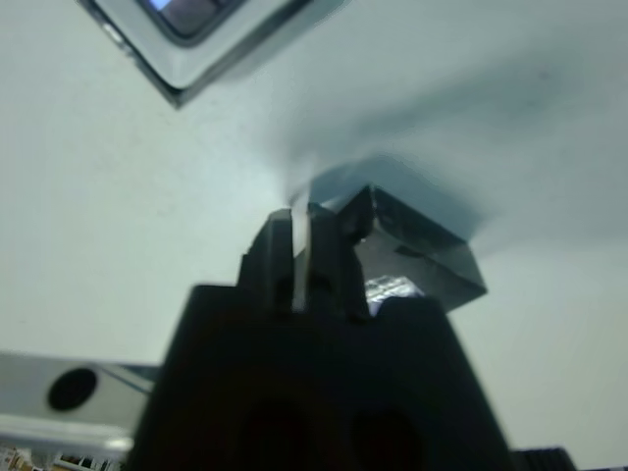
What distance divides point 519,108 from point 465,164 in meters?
0.02

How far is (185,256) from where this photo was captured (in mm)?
159

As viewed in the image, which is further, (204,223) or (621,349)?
(621,349)

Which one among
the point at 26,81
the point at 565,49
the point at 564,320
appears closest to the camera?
the point at 565,49

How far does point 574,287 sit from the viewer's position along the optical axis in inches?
5.69

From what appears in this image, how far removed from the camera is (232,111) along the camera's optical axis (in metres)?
0.10

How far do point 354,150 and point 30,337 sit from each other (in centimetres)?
32.6

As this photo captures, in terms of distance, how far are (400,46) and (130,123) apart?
0.10m

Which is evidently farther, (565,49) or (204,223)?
(204,223)

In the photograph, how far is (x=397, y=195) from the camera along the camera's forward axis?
0.12 metres

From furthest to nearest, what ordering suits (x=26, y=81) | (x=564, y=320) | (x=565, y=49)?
(x=564, y=320) → (x=26, y=81) → (x=565, y=49)

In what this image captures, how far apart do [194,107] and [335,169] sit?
0.180ft

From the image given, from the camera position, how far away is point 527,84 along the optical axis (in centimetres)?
8.4

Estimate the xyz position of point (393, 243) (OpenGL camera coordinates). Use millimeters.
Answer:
(31, -2, -94)

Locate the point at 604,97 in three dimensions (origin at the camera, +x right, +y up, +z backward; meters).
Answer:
(0.092, 0.042, -0.083)

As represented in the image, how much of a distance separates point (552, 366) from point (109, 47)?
1.022ft

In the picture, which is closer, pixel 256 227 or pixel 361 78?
pixel 361 78

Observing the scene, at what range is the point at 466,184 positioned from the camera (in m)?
0.11

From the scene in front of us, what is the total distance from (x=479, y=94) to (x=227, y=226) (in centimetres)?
11.1

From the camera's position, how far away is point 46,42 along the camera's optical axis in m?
0.09

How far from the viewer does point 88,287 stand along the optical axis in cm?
19.0

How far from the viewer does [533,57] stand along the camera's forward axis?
0.260 feet

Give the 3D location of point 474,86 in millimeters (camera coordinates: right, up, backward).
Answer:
(53, 45, -86)
